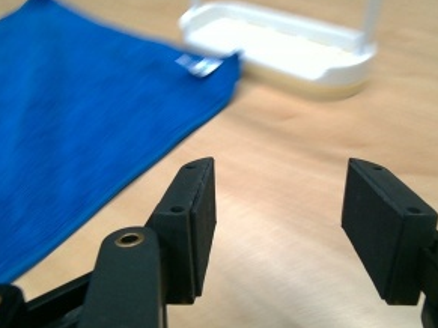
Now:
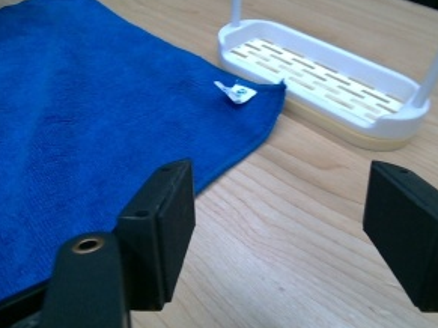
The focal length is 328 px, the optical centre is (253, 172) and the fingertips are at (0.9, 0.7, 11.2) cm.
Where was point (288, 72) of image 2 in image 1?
[248, 43]
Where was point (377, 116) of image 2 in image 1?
[326, 67]
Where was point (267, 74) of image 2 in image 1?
[227, 47]
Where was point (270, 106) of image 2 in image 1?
[231, 74]
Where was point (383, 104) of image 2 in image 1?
[333, 57]
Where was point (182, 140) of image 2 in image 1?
[153, 112]
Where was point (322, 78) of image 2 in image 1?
[280, 43]
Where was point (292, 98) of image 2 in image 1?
[251, 64]
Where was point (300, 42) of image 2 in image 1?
[259, 16]
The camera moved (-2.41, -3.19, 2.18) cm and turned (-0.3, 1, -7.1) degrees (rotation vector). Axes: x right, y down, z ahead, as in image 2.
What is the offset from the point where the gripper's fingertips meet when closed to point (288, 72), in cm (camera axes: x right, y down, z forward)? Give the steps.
Match in image 1: (248, 43)
Lens distortion: small
Corrected for the turn = (248, 43) rotated by (0.3, -1, 7.1) degrees = (258, 41)
Parallax in y = 41 - 72 = -31 px
Pixels from centre = 41 - 172 = -131 px
Depth = (focal length · move down - pixels from centre · move ahead) / parallax = (328 · (-3.19) - (-131) · 2.18) / (-31) = (-1046.32 - (-285.58)) / (-31) = -760.74 / (-31) = 24.5 cm
Right of the camera = (x - centre x) · depth / focal length = (288 - 253) · 24.5 / 328 = 2.6 cm
Down from the camera = (y - centre y) · depth / focal length = (72 - 172) · 24.5 / 328 = -7.5 cm
Offset = (right, down, depth) - fingertips = (2.6, -7.5, 24.5) - (0.9, 0.7, 11.2) = (1.7, -8.2, 13.3) cm
Between the fingers? no
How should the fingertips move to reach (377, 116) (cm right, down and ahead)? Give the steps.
Match in image 1: (326, 67)
Lens distortion: small
Corrected for the turn = (326, 67) rotated by (0.3, -1, 7.1) degrees = (333, 75)
Parallax in x = 333 - 377 = -44 px
Pixels from centre = 333 - 253 = 80 px
Depth = (focal length · move right - pixels from centre · move ahead) / parallax = (328 · (-2.41) - 80 · 2.18) / (-44) = (-790.48 - 174.4) / (-44) = -964.88 / (-44) = 21.9 cm
Right of the camera = (x - centre x) · depth / focal length = (377 - 253) · 21.9 / 328 = 8.3 cm
Down from the camera = (y - centre y) · depth / focal length = (116 - 172) · 21.9 / 328 = -3.7 cm
Offset = (right, down, depth) - fingertips = (8.3, -3.7, 21.9) - (0.9, 0.7, 11.2) = (7.4, -4.4, 10.7) cm
Between the fingers? no
